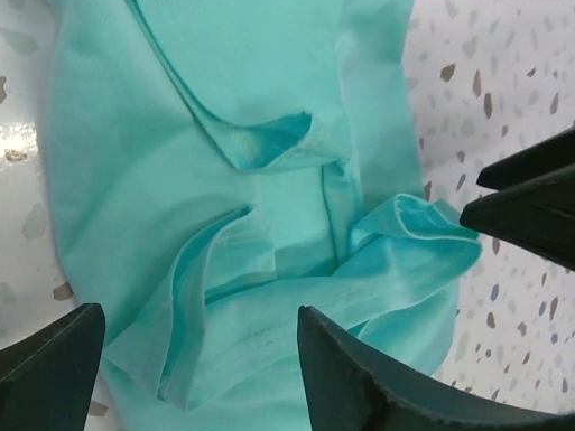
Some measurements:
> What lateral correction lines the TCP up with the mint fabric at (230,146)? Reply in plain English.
Lining my fingers up with the mint fabric at (230,146) takes a sideways move of 1.2cm right.
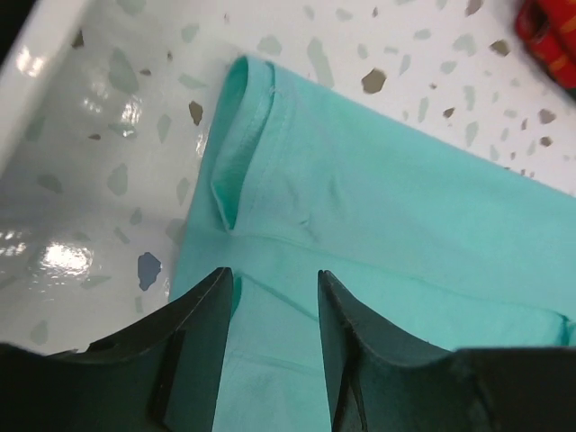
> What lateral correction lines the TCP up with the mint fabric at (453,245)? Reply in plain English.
Lining my fingers up with the mint fabric at (453,245) takes a sideways move of 13.4cm right.
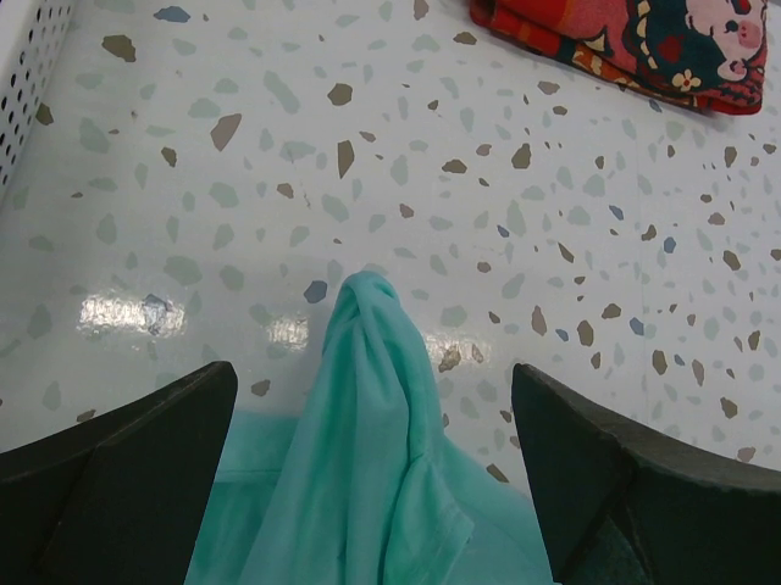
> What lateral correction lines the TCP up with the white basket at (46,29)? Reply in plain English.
Lining my fingers up with the white basket at (46,29) takes a sideways move of 15.8cm left.
